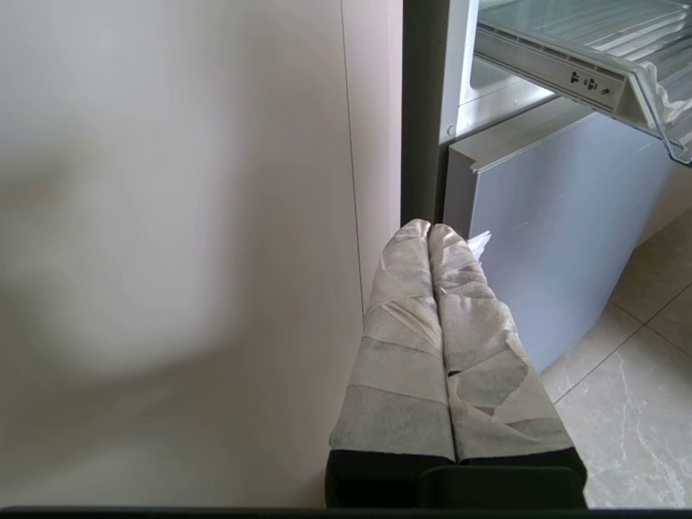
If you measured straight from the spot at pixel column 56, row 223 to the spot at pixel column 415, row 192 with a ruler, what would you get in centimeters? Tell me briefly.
Close to 38.6 cm.
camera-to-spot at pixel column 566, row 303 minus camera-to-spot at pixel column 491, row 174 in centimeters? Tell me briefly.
About 42.5 cm further away.
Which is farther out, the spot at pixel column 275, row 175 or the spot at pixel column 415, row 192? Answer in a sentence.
The spot at pixel column 415, row 192 is further.
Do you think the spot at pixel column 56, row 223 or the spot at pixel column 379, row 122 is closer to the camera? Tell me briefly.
The spot at pixel column 56, row 223.
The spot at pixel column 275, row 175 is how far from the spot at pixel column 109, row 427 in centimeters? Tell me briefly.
~31.4 cm
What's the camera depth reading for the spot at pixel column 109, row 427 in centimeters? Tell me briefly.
Roughly 50.4 cm.
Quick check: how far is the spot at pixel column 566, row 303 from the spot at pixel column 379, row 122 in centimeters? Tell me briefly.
Close to 65.3 cm.
